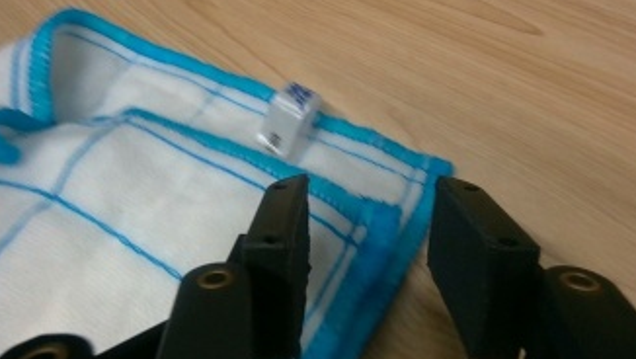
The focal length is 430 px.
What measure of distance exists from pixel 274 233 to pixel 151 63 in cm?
13.3

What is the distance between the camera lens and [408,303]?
0.119 m

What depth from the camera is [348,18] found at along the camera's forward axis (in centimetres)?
17.4

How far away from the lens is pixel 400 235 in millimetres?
127

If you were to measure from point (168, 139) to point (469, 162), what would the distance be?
3.73 inches

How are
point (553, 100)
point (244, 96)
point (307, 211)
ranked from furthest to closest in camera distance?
point (244, 96) → point (553, 100) → point (307, 211)

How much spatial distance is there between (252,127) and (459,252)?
9.6 cm

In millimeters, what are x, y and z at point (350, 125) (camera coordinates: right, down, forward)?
(11, -19, 149)

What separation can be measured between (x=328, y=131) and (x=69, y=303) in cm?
9.2

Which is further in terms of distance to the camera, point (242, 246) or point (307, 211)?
point (307, 211)

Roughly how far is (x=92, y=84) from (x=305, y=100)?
0.092 meters

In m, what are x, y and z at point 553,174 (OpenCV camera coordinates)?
(0.072, -0.001, 0.128)

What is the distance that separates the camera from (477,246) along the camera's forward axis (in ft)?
0.248

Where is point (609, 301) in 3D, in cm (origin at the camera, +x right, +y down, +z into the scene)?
(4.4, 1.9, 6.2)

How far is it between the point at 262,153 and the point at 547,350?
101 mm

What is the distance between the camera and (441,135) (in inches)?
5.57

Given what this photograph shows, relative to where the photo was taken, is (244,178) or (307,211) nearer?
(307,211)

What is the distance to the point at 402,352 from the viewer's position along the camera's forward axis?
0.113 meters

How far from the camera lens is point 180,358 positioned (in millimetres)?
52

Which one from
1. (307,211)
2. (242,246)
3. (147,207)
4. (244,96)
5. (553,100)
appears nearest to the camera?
(242,246)

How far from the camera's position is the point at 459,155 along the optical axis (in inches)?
5.40

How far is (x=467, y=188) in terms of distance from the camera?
93mm

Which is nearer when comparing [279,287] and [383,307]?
[279,287]
